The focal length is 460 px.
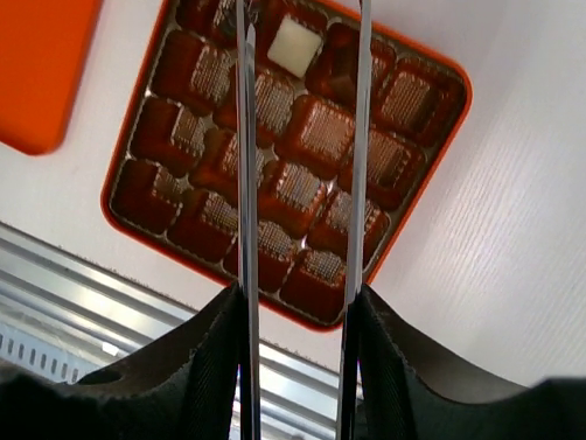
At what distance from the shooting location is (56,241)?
1.269ft

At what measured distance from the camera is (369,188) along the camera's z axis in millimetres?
312

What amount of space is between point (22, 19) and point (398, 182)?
296 mm

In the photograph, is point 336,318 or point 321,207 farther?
point 321,207

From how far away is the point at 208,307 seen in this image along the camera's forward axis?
116mm

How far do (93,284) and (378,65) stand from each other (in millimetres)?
288

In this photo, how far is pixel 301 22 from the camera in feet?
0.936

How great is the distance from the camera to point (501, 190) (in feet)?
1.004

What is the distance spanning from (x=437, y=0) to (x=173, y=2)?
16.1 cm

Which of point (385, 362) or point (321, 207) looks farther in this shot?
point (321, 207)

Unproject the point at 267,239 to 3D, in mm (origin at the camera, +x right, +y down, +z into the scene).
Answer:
(-18, 15, 333)

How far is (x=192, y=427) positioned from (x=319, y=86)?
0.855 ft

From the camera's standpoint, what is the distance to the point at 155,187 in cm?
34.7

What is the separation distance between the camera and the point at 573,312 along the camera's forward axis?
1.038 ft

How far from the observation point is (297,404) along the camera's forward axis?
381 millimetres

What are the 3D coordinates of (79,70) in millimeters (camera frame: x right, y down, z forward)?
(-157, -110, 343)

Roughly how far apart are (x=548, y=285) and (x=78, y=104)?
0.369m

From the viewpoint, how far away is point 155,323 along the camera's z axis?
0.388m

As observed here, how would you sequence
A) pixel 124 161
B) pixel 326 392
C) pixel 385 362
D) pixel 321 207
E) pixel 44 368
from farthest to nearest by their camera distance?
pixel 44 368 → pixel 326 392 → pixel 321 207 → pixel 124 161 → pixel 385 362

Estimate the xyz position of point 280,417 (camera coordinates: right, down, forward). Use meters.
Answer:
(-0.010, 0.169, 0.387)

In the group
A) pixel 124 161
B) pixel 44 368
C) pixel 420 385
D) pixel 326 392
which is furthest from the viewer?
pixel 44 368

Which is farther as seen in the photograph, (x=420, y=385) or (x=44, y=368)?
(x=44, y=368)

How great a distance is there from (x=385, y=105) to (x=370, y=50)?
0.119ft
